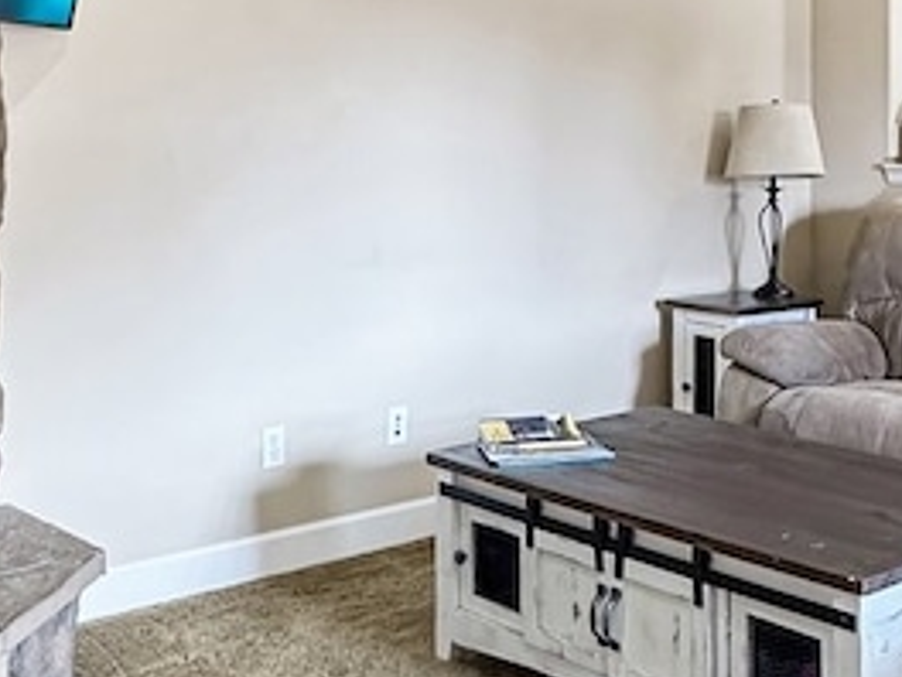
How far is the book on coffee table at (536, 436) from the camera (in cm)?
322.7
